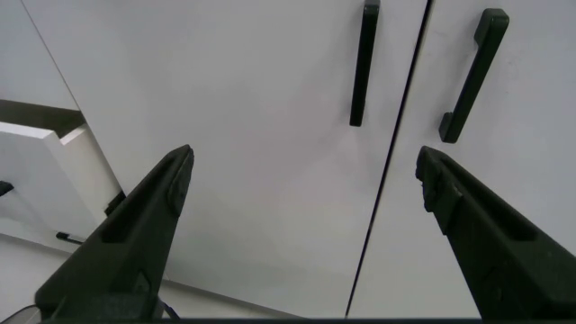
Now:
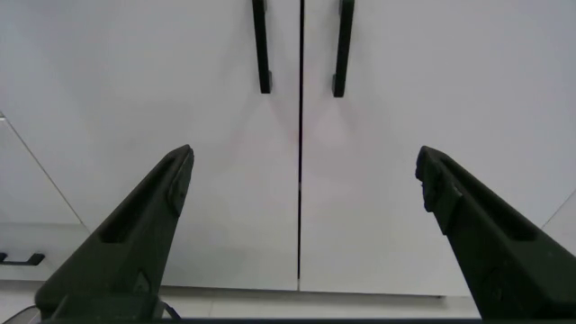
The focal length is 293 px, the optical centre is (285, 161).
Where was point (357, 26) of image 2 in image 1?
[495, 56]
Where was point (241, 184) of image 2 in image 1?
[304, 212]
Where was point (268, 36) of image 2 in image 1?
[373, 58]
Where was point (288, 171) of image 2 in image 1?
[361, 207]
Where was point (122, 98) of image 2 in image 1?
[193, 108]
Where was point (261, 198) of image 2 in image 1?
[323, 229]
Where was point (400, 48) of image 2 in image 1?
[548, 88]
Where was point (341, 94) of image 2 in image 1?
[453, 141]
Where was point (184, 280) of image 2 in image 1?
[226, 287]
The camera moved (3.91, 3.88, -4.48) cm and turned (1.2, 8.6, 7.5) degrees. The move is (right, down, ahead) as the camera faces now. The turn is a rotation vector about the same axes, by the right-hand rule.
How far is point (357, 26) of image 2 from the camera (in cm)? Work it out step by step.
Same point in image 1: (495, 56)
Lens distortion: small
Corrected for the turn = (495, 56) rotated by (-1.2, -8.6, -7.5) degrees = (420, 50)
Shift in x = 420 − 357 = 63 px
Pixels from centre = 420 − 285 = 135 px
Depth = (focal length × move right − pixels from centre × move ahead) / shift = (293 × 3.91 − 135 × (-4.48)) / 63 = (1145.63 − (-604.8)) / 63 = 1750.43 / 63 = 27.8 cm
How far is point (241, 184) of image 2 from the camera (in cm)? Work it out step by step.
Same point in image 1: (304, 212)
Lens distortion: small
Corrected for the turn = (304, 212) rotated by (-1.2, -8.6, -7.5) degrees = (267, 218)
Shift in y = 218 − 184 = 34 px
Pixels from centre = 218 − 161 = 57 px
Depth = (focal length × move down − pixels from centre × move ahead) / shift = (293 × 3.88 − 57 × (-4.48)) / 34 = (1136.84 − (-255.36)) / 34 = 1392.2 / 34 = 40.9 cm
